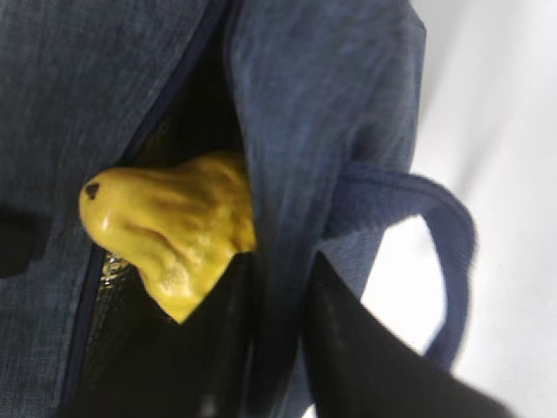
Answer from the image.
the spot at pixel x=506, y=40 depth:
9.8in
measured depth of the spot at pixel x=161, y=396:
2.4in
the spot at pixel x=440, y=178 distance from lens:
10.5in
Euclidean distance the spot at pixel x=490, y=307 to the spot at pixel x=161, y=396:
10.2in
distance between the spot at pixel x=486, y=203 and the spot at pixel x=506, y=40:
3.8in
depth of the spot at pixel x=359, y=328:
3.2in
